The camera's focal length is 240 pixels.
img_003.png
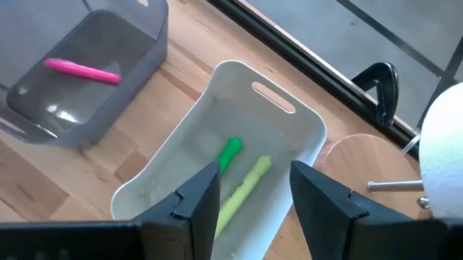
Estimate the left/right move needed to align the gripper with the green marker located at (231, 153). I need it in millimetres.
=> 17 mm left
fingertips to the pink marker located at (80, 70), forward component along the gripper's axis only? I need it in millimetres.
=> ~198 mm
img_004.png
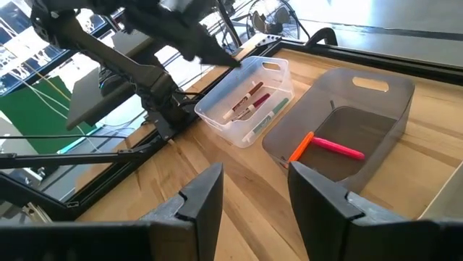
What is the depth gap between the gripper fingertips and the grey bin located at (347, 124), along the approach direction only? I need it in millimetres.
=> ~292 mm
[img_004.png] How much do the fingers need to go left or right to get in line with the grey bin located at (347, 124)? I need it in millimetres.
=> 183 mm right
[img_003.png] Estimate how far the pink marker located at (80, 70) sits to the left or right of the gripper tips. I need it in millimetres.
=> 203 mm left
